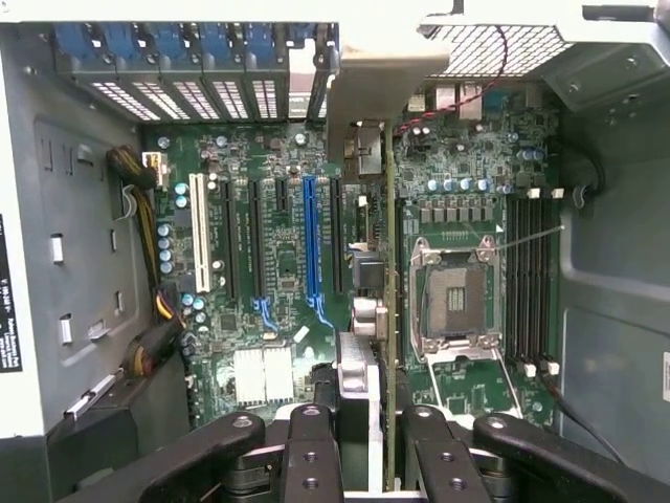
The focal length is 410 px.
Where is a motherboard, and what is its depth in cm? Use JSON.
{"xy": [273, 238], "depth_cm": 31.6}
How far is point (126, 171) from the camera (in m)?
0.237
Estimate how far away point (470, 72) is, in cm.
27.4
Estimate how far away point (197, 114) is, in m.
0.279
